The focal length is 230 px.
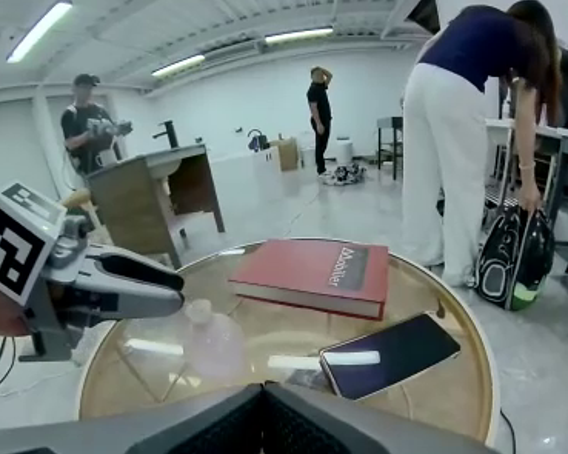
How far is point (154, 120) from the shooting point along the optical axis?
515.6cm

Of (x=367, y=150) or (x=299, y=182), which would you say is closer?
(x=299, y=182)

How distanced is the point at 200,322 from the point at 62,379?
1.191 meters

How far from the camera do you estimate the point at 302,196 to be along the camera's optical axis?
9.253 feet

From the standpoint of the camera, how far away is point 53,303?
13.2cm

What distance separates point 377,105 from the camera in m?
4.810

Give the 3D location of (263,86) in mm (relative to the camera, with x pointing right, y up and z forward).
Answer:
(-399, 3086, 4822)

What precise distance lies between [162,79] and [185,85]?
1.885 ft

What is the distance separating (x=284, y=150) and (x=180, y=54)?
2.789 metres

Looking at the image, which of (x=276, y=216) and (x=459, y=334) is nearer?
(x=459, y=334)

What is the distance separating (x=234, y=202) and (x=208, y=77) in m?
3.906

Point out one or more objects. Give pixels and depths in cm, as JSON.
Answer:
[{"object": "container", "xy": [210, 339], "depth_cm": 23.5}]

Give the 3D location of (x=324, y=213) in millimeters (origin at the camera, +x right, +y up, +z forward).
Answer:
(372, 132, 2172)

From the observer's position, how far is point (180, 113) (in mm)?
5081

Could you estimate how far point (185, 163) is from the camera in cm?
181.0

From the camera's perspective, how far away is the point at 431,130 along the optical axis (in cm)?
89.2

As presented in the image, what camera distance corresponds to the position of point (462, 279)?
38.33 inches

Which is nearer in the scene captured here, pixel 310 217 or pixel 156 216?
pixel 156 216
